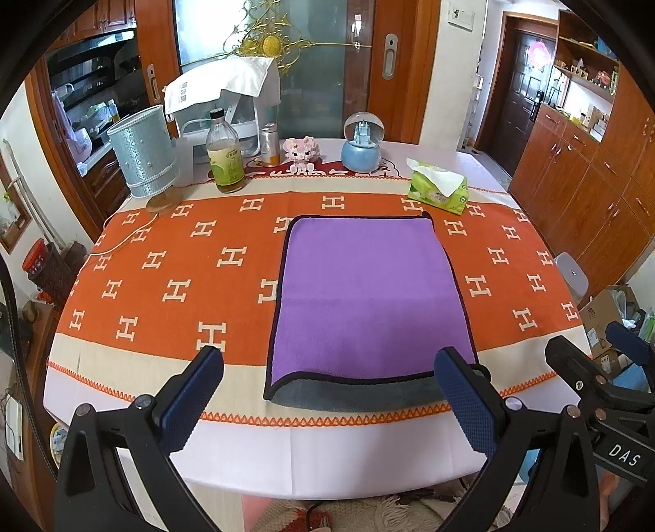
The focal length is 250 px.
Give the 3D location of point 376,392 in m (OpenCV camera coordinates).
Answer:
(0.062, 0.139, 0.279)

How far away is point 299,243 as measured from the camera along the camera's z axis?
42.9cm

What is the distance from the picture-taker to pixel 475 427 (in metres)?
0.068

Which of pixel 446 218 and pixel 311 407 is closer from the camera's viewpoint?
pixel 311 407

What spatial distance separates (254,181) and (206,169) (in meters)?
0.191

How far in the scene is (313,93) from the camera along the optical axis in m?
0.658

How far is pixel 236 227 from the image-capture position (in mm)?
464

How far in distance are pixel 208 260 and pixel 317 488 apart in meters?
0.390

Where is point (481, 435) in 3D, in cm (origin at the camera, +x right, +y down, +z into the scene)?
(5.4, 5.5, 6.2)

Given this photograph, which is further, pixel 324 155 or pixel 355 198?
pixel 324 155

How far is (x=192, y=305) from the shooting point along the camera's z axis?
0.357 metres

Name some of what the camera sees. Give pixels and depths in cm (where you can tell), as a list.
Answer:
- orange H-patterned tablecloth (172, 262): 40.9 cm
- green tissue pack (434, 191): 48.2 cm
- glass bottle (226, 158)
- snow globe (362, 141): 54.0 cm

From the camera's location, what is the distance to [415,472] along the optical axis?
0.223 m

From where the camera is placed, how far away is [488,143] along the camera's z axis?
2506 mm

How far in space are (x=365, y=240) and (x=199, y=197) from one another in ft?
1.316

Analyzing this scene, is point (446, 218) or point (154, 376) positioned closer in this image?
point (154, 376)

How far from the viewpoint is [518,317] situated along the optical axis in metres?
0.348

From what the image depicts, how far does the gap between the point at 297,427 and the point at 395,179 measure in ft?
1.875
